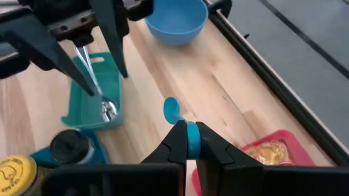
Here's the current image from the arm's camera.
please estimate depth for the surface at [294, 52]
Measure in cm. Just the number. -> 162.9
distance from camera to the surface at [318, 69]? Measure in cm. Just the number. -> 154.1
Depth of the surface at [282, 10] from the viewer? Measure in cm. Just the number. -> 188.0
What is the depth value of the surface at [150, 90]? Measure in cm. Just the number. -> 39.5
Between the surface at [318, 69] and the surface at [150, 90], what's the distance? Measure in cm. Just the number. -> 176.3
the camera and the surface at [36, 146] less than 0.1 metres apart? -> No.
